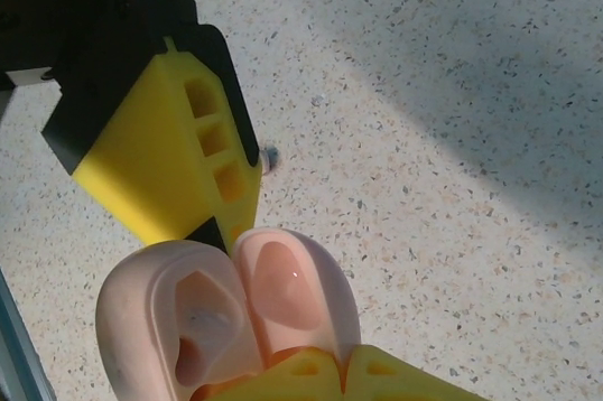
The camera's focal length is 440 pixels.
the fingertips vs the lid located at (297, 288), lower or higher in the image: Lower.
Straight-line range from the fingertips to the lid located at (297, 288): 2.1 cm.
